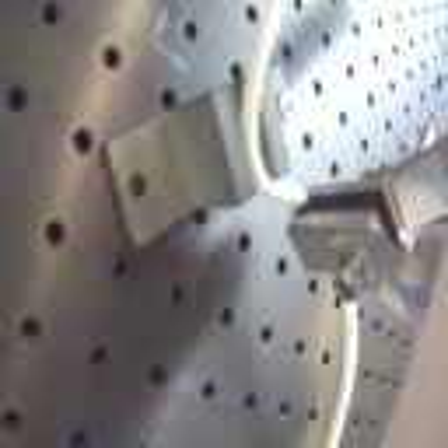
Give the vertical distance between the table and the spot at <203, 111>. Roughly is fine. 22 millimeters
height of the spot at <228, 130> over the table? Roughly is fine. 28 millimeters
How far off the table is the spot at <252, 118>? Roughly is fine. 33 millimeters
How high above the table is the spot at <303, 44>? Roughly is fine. 0 millimeters
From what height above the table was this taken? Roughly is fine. 120 millimeters
